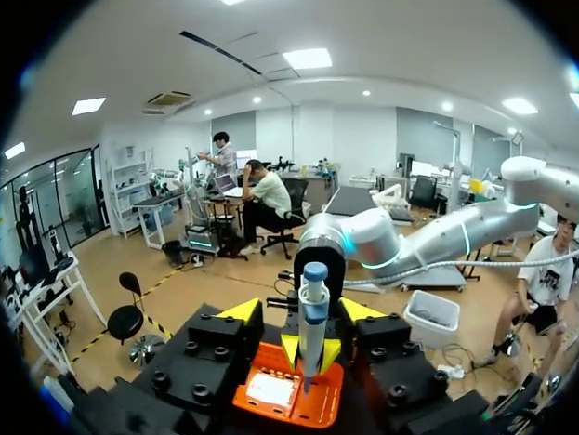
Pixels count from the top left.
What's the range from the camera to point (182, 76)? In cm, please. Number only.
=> 208.0
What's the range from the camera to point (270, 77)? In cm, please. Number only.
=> 280.4
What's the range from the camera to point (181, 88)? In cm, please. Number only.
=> 252.3
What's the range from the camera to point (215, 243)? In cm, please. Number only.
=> 236.5
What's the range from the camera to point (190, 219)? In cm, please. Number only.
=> 376.8
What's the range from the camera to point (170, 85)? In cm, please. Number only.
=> 225.5
